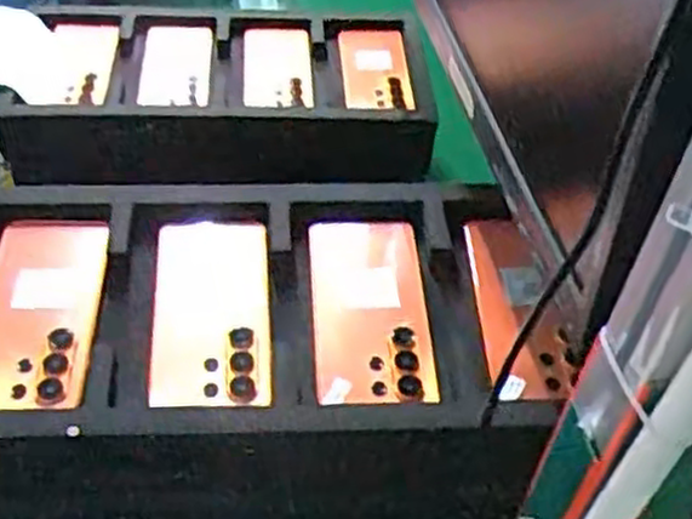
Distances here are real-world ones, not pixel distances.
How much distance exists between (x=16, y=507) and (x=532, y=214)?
1.234ft

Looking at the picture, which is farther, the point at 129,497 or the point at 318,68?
the point at 318,68

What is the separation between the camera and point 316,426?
0.57m

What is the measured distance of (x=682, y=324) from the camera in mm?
395

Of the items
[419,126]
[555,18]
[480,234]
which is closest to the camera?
[480,234]

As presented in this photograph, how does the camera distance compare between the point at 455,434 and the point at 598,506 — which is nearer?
the point at 598,506

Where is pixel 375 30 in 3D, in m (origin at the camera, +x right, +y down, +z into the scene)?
(0.038, -0.297, 1.205)

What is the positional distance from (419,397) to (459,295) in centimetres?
11.5

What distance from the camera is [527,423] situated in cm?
57.5

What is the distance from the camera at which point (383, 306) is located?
2.158 feet

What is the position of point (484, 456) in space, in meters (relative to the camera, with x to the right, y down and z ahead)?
(0.088, 0.126, 0.593)

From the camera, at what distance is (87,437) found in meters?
0.55

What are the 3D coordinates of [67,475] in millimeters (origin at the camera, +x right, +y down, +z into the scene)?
(-175, 136, 575)

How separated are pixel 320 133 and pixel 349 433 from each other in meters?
0.57

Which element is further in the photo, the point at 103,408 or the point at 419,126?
the point at 419,126

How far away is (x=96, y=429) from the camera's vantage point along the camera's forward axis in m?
0.55

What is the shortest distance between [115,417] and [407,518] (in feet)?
0.70

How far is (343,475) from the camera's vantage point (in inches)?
23.44

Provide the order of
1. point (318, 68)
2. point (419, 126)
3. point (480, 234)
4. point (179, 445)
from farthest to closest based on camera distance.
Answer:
point (318, 68)
point (419, 126)
point (480, 234)
point (179, 445)

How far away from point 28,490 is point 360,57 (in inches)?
29.83

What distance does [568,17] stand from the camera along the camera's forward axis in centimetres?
139.3

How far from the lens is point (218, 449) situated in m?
0.56

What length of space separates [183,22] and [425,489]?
74.9 cm
